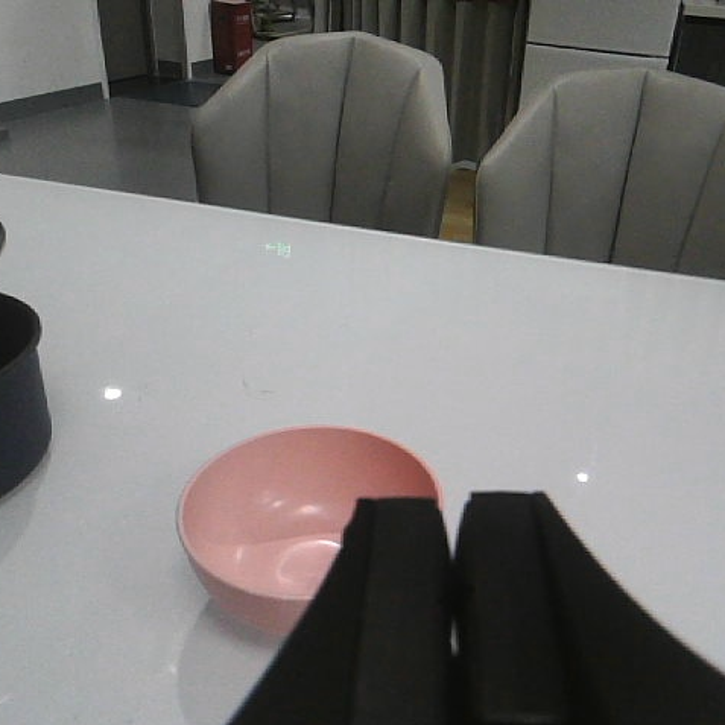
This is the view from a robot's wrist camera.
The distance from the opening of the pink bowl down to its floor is 4cm.
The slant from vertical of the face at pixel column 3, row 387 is 5°.
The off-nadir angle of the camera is 60°.
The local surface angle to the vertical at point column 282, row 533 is 35°.
